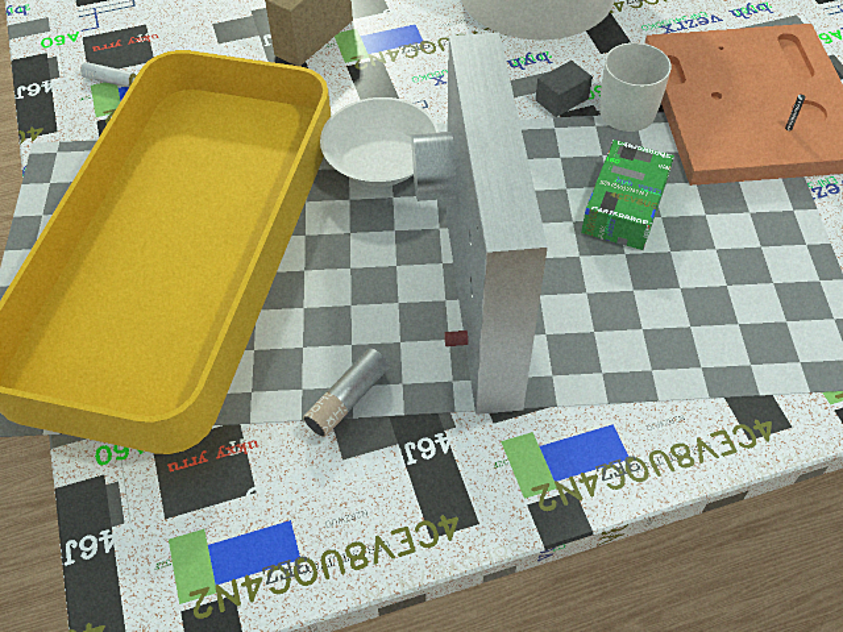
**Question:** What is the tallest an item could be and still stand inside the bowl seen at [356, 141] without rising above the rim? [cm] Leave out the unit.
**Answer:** 2.1

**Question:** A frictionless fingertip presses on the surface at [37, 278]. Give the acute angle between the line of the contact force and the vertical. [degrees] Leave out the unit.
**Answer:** 90

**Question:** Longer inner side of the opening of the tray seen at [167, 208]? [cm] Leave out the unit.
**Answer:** 34.7

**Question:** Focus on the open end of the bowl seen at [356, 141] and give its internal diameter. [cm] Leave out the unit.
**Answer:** 9.5

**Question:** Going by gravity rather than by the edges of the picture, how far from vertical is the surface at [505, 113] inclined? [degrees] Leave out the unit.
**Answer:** 90

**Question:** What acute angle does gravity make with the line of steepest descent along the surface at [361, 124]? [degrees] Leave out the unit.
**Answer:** 39

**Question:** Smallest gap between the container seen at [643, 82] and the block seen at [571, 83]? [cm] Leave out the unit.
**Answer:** 1.0

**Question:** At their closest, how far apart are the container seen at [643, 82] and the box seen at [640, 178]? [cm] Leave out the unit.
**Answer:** 4.2

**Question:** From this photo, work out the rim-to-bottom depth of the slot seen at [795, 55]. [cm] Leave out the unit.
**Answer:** 0.7

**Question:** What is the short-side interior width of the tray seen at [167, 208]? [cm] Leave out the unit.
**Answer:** 15.9

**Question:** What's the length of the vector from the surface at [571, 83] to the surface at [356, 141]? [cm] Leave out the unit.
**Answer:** 19.4

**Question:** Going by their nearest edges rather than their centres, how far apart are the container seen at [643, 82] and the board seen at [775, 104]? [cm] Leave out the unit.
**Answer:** 0.7

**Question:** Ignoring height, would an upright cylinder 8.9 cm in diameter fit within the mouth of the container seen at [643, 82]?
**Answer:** nope

